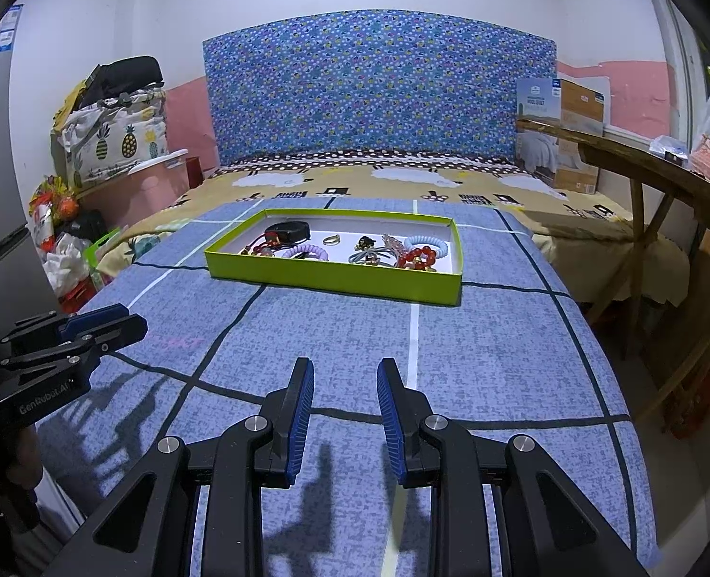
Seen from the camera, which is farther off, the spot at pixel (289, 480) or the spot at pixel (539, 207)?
spot at pixel (539, 207)
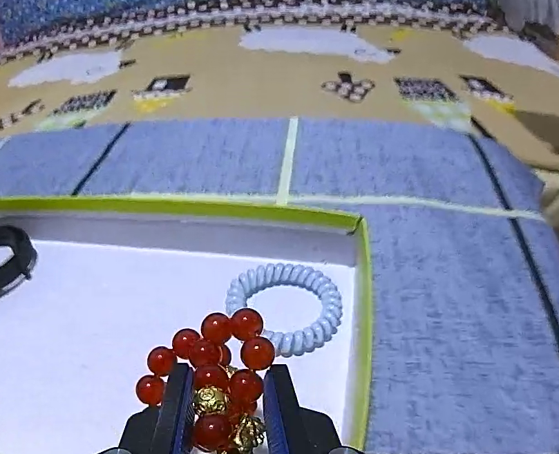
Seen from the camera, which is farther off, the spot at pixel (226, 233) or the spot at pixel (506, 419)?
spot at pixel (226, 233)
